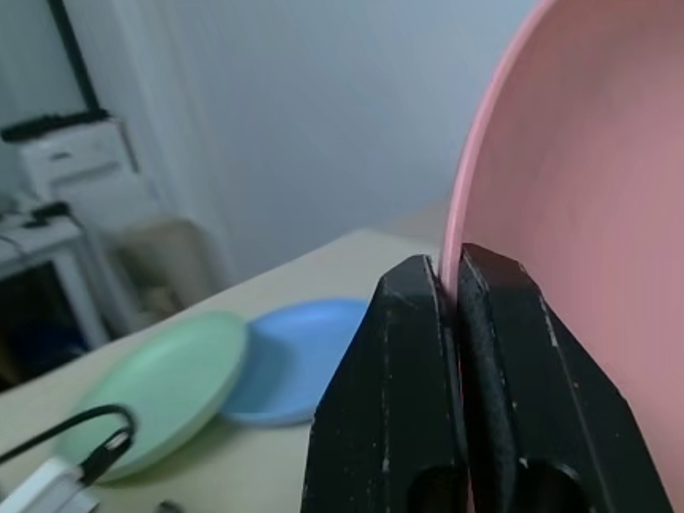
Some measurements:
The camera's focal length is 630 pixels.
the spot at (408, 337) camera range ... 7 cm.
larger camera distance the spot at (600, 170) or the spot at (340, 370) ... The spot at (600, 170).
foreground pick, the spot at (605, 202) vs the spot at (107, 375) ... The spot at (605, 202).
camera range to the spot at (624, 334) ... 12 cm.
